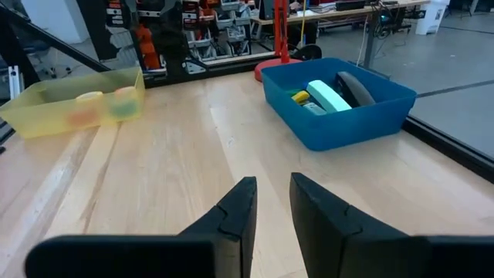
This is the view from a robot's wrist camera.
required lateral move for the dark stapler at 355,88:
right
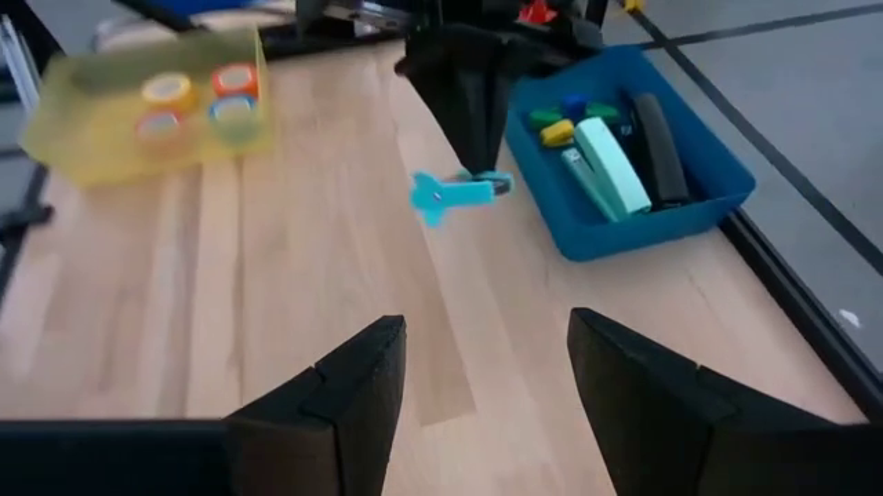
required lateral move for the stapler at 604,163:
right
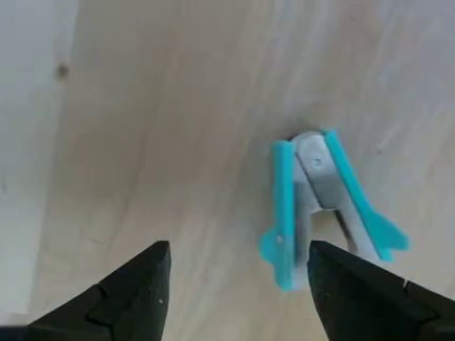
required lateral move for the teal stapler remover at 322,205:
right
